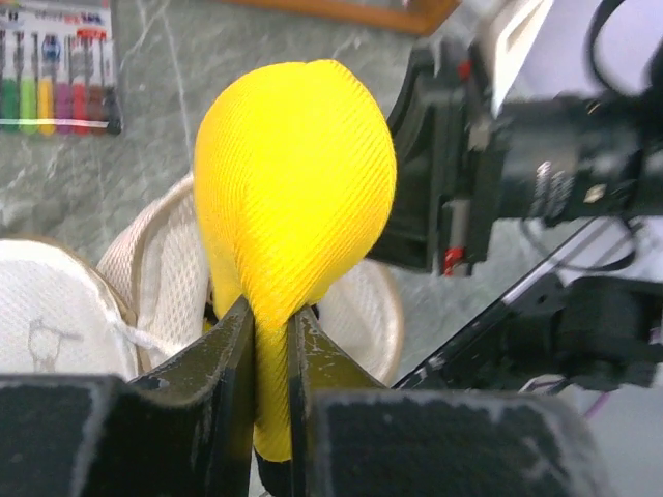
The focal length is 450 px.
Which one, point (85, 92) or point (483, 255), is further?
point (85, 92)

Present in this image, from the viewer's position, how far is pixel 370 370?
0.28 m

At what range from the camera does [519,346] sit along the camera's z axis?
44.2 cm

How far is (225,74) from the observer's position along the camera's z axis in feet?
1.38

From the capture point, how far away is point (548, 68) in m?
0.61

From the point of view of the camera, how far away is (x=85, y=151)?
0.35 metres

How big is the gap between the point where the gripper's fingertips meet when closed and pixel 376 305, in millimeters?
146

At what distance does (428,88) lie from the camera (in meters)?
0.18

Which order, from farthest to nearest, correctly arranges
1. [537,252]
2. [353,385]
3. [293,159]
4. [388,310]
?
[537,252], [388,310], [293,159], [353,385]

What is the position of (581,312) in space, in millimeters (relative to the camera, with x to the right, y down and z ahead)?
(200, 51, 375)

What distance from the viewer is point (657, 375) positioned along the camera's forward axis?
34.8cm

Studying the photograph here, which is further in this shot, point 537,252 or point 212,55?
point 537,252

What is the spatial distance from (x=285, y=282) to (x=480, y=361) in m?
0.38

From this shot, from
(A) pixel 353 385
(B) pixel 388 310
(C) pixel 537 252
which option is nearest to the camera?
(A) pixel 353 385

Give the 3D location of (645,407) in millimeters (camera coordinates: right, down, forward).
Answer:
(361, 184, 541)

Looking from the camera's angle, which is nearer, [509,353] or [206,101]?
[206,101]

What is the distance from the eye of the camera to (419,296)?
449mm

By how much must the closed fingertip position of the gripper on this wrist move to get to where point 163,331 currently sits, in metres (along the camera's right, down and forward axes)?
(-0.083, 0.032, 0.113)

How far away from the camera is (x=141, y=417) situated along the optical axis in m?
0.04

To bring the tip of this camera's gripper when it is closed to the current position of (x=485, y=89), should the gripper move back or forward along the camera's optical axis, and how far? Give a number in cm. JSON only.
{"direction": "forward", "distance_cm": 3.2}

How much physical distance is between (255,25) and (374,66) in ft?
0.45

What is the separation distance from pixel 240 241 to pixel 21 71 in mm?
332

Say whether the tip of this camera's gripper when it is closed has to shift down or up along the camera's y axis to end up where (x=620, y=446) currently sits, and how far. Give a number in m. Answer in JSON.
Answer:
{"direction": "down", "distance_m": 0.198}

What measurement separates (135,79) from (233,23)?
12.0 cm

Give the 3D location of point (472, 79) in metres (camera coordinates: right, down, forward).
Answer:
(0.058, -0.070, 0.190)

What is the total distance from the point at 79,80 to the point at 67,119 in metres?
0.04

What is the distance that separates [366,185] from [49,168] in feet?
1.02
